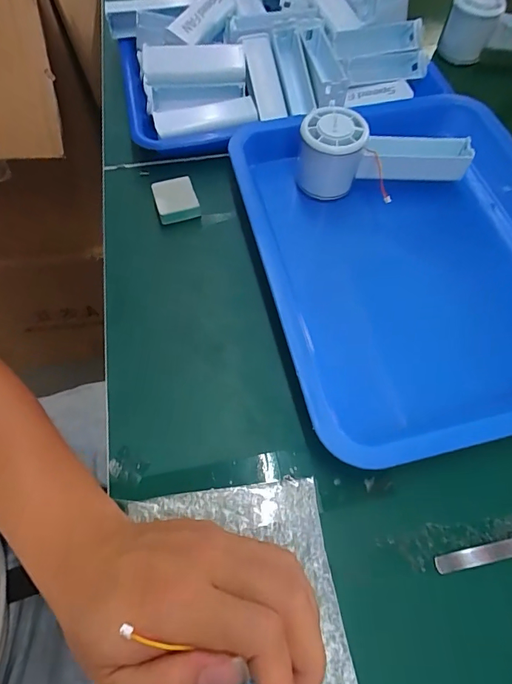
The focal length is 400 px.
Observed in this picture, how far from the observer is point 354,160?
35.1cm

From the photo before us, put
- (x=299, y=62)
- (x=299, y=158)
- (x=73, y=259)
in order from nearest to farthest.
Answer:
(x=299, y=158), (x=299, y=62), (x=73, y=259)

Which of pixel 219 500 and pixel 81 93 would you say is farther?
pixel 81 93

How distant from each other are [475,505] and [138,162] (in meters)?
0.410

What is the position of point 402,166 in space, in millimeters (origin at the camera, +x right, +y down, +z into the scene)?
(133, -159, 367)

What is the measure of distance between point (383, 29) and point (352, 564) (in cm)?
51.8

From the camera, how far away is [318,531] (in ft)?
0.838

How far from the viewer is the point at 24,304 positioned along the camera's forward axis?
0.835 metres

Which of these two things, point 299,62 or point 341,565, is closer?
point 341,565

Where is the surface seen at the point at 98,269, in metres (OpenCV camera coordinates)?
(-0.302, -0.139, 0.776)

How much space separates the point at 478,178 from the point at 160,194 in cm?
29.6

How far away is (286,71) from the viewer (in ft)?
1.470

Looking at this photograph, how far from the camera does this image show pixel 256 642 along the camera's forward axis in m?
0.162

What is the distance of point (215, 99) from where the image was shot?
1.337 ft

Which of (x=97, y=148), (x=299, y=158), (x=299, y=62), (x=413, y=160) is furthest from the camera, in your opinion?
(x=97, y=148)

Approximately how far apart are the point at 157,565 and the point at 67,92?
0.561 metres

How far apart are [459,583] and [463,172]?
1.097 feet

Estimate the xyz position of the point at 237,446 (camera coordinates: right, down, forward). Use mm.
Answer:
(-13, 73, 283)

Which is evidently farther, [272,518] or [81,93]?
[81,93]

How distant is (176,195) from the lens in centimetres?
37.4

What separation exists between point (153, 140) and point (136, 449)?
28.5cm

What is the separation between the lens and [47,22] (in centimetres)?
43.9

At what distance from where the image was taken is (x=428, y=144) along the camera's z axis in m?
0.364
